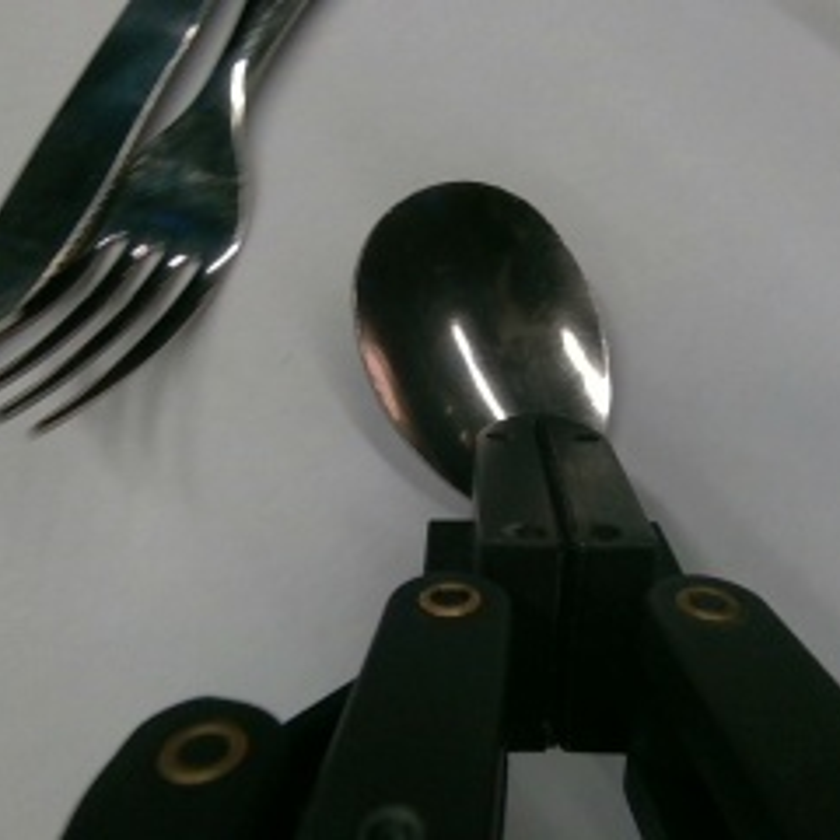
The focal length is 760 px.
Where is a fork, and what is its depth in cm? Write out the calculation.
Position in the image: (173, 225)
Edges: (113, 189), (227, 271)
Size in pixels = √((227 - 113)² + (271 - 189)²) = 140 px
Actual size ≈ 2.3 cm
Distance = focal length · actual size / size in pixels = 760 · 2.3 / 140 = 12.5 cm
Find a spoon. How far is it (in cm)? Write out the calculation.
Position in the image: (481, 341)
Edges: (414, 198), (517, 416)
Size in pixels = √((517 - 414)² + (416 - 198)²) = 241 px
Actual size ≈ 3.1 cm
Distance = focal length · actual size / size in pixels = 760 · 3.1 / 241 = 9.8 cm
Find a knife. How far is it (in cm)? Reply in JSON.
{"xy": [40, 232], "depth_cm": 11.9}
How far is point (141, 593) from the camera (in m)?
0.10
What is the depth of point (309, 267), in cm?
12.4
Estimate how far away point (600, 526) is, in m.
0.07
